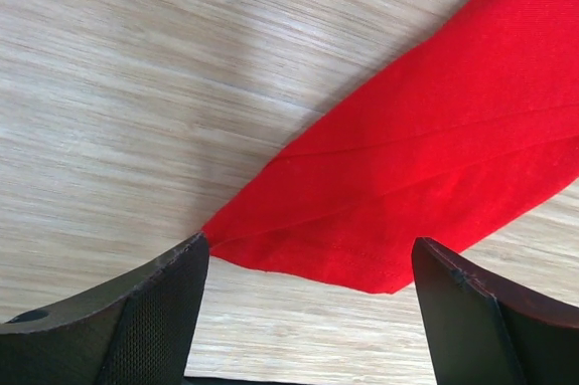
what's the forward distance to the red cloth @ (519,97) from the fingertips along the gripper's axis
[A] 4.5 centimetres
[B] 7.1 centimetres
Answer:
B
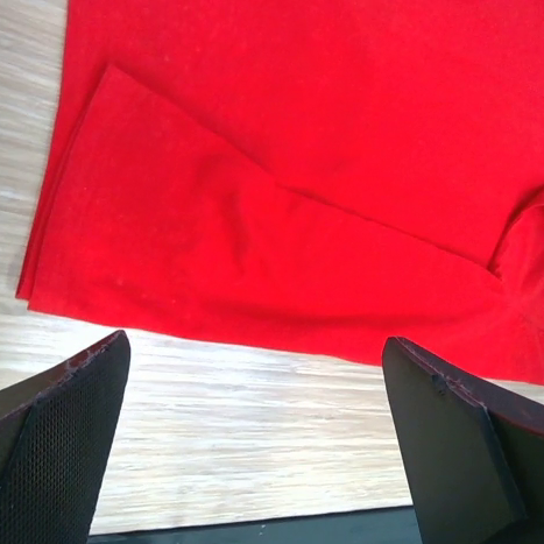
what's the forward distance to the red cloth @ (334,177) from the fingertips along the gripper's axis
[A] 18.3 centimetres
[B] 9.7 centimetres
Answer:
A
